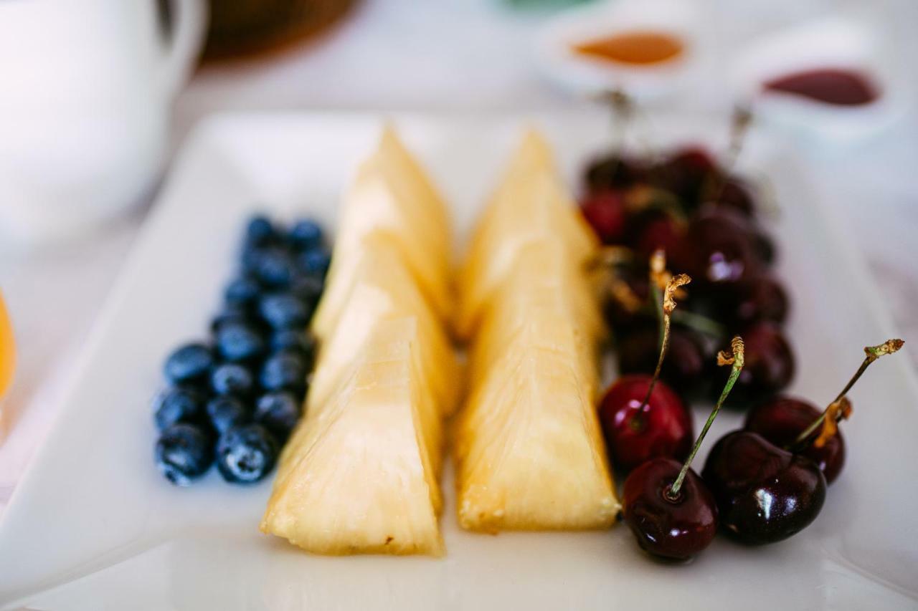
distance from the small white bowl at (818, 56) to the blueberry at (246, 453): 30 centimetres
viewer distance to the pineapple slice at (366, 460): 23 centimetres
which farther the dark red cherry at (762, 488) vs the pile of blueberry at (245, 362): The pile of blueberry
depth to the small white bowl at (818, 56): 42 centimetres
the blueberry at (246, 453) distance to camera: 24 centimetres
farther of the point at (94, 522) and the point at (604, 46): The point at (604, 46)
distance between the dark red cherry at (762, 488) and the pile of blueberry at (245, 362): 14 centimetres
